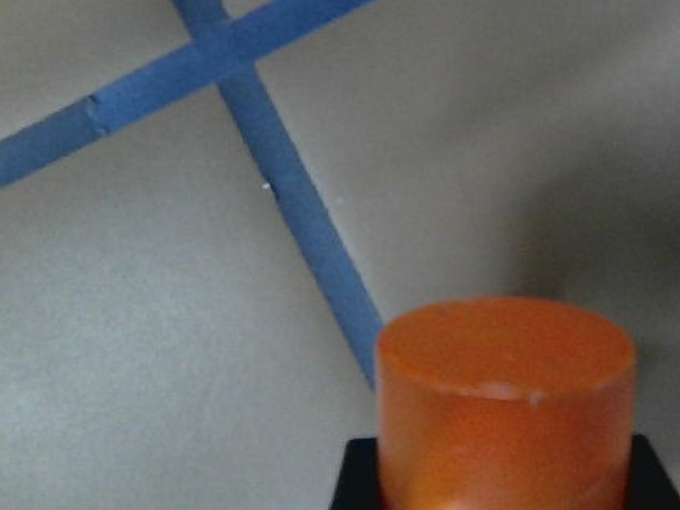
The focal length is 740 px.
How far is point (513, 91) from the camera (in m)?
0.167
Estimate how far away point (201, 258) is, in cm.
17.9
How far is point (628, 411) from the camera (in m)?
0.130
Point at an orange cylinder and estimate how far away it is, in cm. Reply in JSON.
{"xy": [508, 392], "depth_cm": 11.7}
